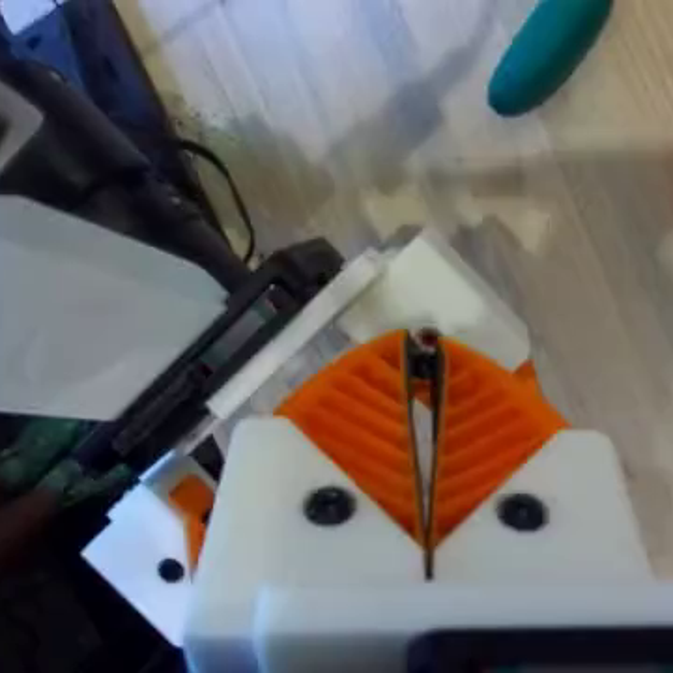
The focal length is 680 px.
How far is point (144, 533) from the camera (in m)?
0.248
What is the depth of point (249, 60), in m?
0.388
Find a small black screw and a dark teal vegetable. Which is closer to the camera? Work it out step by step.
Small black screw: at (329, 505), depth ≈ 14.1 cm
Dark teal vegetable: at (563, 27), depth ≈ 32.2 cm
Comparison: 14.1 < 32.2
Closer to the camera: small black screw
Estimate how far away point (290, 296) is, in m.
0.210
